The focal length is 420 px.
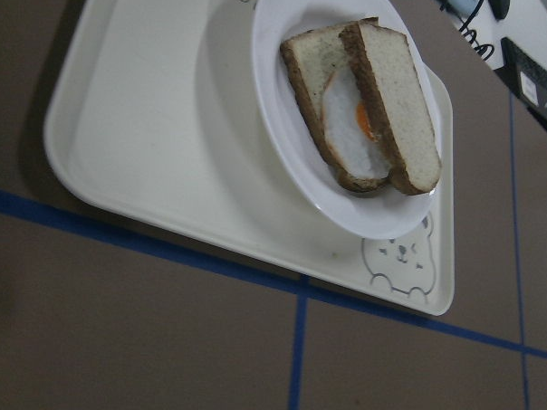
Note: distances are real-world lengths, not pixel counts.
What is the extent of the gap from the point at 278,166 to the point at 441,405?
287 millimetres

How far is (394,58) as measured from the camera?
1.135 ft

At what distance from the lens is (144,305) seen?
0.754 ft

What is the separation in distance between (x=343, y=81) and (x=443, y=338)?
0.275 metres

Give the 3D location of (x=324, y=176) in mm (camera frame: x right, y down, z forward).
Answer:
(40, -23, 333)

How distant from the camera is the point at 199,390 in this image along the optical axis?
0.797 ft

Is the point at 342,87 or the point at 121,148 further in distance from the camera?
the point at 342,87

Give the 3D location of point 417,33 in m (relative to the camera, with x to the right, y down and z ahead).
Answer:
(0.165, -0.198, 0.488)

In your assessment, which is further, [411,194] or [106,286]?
[411,194]

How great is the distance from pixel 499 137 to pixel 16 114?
60.5 centimetres

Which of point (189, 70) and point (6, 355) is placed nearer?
point (6, 355)

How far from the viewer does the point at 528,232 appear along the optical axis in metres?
0.625

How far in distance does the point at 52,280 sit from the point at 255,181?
0.141 meters

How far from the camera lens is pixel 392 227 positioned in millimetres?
349

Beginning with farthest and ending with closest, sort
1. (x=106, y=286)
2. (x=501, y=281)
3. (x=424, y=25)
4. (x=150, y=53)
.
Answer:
(x=501, y=281), (x=424, y=25), (x=150, y=53), (x=106, y=286)

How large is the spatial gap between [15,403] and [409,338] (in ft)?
1.035

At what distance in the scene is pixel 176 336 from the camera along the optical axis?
239 millimetres

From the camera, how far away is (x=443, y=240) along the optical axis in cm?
44.7

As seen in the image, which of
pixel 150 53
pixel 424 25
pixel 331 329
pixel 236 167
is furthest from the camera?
pixel 424 25

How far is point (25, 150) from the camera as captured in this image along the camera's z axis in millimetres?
202

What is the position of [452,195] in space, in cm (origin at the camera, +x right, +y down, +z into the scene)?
(20.0, -1.1, 47.3)

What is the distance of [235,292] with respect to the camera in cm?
27.0

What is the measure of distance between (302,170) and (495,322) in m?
0.360
